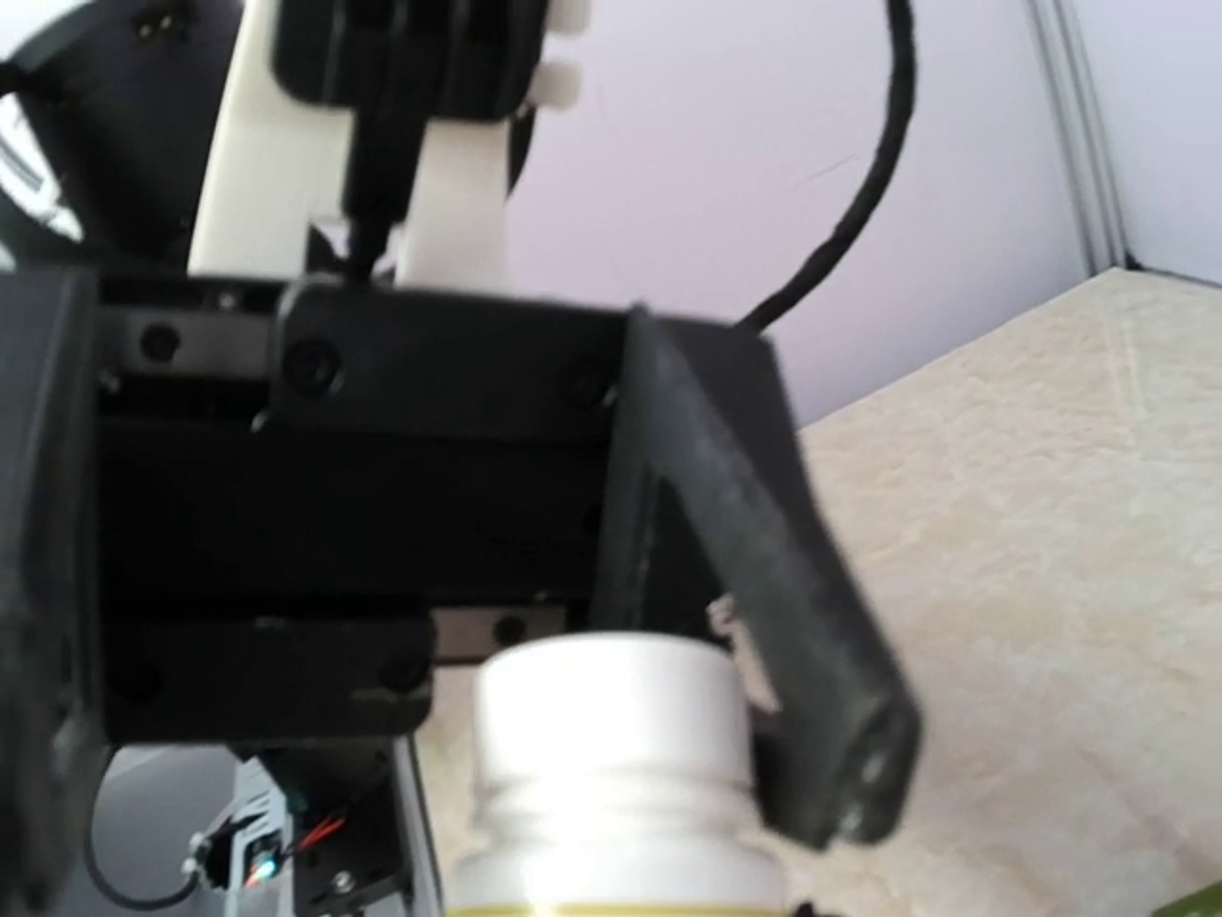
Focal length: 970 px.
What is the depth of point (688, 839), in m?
0.080
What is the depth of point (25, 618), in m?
0.066
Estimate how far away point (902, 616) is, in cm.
53.2
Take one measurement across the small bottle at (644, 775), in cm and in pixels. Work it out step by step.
Actual span ≈ 2.6 cm
Endpoints: (476, 775), (751, 775)
Span in pixels = 751 - 476 = 275 px
